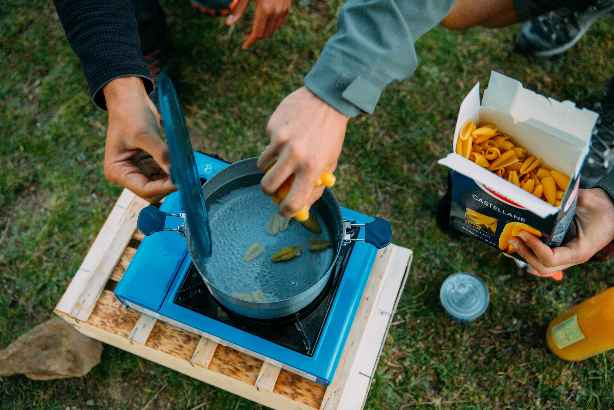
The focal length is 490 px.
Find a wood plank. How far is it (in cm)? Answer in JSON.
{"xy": [108, 261], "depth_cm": 78.1}
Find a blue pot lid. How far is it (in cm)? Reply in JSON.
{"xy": [185, 170], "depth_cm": 47.3}
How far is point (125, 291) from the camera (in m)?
0.672
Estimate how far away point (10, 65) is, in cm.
113.3
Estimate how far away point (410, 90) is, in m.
1.108
